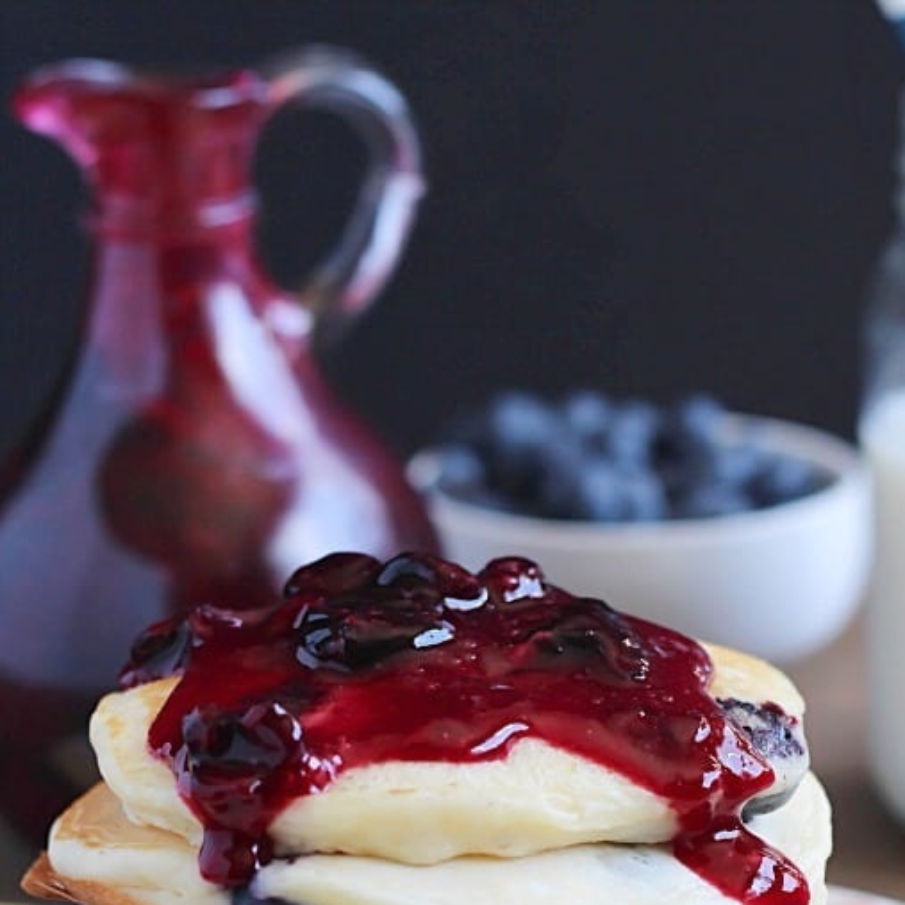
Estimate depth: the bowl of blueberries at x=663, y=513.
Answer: 78.2cm
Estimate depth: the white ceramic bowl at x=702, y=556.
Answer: 76.2cm
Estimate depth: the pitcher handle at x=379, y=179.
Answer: 72.5cm
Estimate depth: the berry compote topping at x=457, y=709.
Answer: 50.2cm
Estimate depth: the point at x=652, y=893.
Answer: 49.9cm
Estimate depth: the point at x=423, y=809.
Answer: 49.2cm
